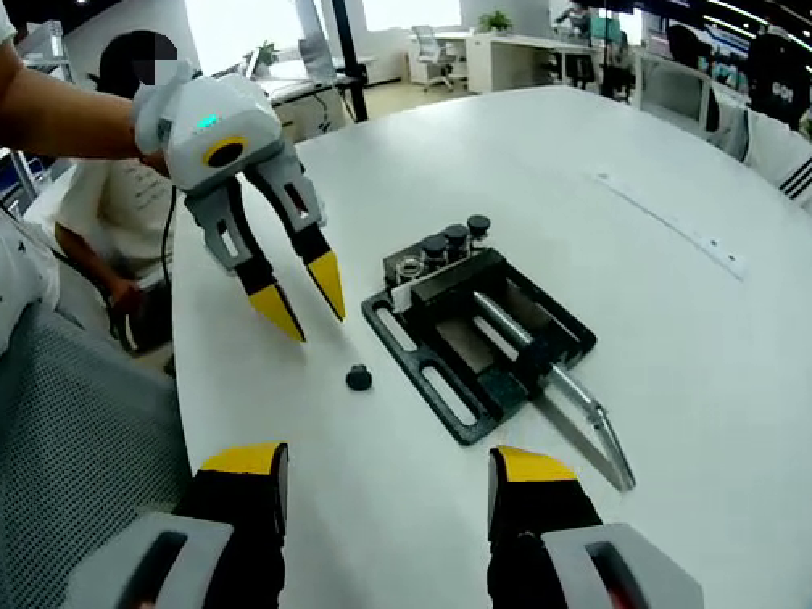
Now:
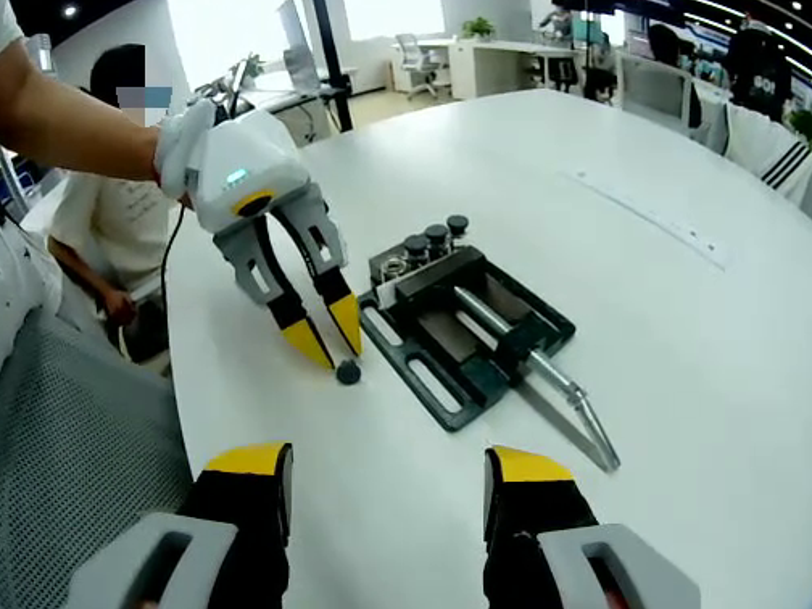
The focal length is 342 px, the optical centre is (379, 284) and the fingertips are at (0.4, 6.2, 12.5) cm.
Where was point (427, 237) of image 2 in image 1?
[446, 238]
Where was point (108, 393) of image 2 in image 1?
[107, 389]
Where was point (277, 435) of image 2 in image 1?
[275, 435]
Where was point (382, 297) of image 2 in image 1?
[397, 299]
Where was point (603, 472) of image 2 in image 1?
[618, 491]
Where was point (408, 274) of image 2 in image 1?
[425, 276]
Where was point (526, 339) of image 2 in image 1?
[546, 350]
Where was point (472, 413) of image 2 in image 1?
[488, 427]
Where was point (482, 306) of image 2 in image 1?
[502, 314]
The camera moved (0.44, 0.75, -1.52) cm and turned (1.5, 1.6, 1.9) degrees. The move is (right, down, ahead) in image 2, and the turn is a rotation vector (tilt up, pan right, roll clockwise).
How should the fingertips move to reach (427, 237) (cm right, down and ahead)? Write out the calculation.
Match in image 1: (446, 238)
Lens distortion: small
With the camera's turn undone = (446, 238) rotated by (-1.5, -1.6, -1.9) degrees = (435, 245)
Disparity in x = 435 - 427 = 8 px, too small to triangulate
Depth ≈ 27.6 cm
Right of the camera = (x - centre x) · depth / focal length = (427 - 379) · 27.6 / 342 = 3.9 cm
Down from the camera = (y - centre y) · depth / focal length = (237 - 284) · 27.6 / 342 = -3.8 cm
Offset = (right, down, depth) - fingertips = (3.9, -3.8, 27.6) - (0.4, 6.2, 12.5) = (3.5, -10.0, 15.1) cm
Between the fingers? no
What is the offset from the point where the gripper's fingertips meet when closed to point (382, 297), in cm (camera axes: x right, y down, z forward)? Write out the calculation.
Match in image 1: (397, 299)
Lens distortion: small
With the camera's turn undone = (397, 299) rotated by (-1.5, -1.6, -1.9) degrees = (388, 308)
Disparity in y = 308 - 297 = 11 px
Pixels from centre = 308 - 284 = 24 px
Depth = (focal length · move down - pixels from centre · move ahead) / disparity = (342 · 0.75 - 24 · (-1.52)) / 11 = (256.5 - (-36.48)) / 11 = 292.98 / 11 = 26.6 cm
Right of the camera = (x - centre x) · depth / focal length = (382 - 379) · 26.6 / 342 = 0.2 cm
Down from the camera = (y - centre y) · depth / focal length = (297 - 284) · 26.6 / 342 = 1.0 cm
Offset = (right, down, depth) - fingertips = (0.2, 1.0, 26.6) - (0.4, 6.2, 12.5) = (-0.2, -5.2, 14.1) cm
Between the fingers? no
